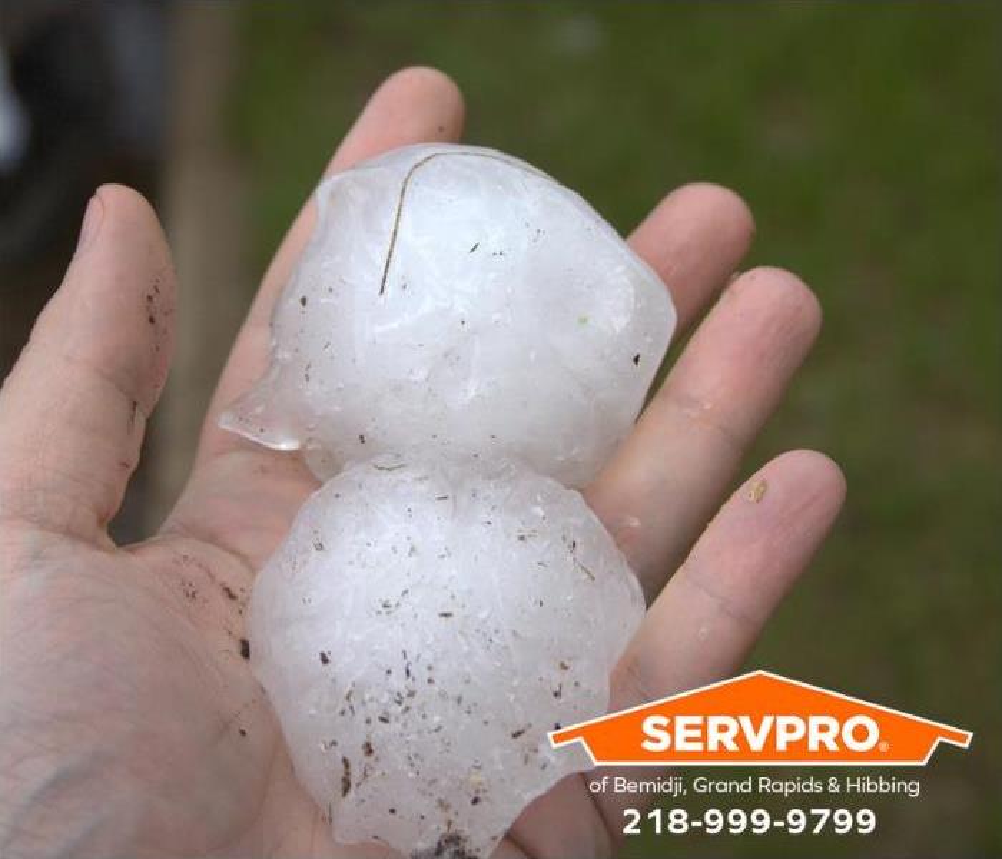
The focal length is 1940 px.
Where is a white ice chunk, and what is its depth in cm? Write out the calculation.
Position in the image: (460, 319)
Opposite edges: (275, 328), (670, 307)
Span in pixels = √((670 - 275)² + (328 - 307)²) = 396 px
Physical span ≈ 5.8 cm
Depth = focal length · physical span / span in pixels = 1940 · 5.8 / 396 = 28.4 cm
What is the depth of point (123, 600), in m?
0.26
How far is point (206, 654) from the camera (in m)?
0.27
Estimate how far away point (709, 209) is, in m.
0.32
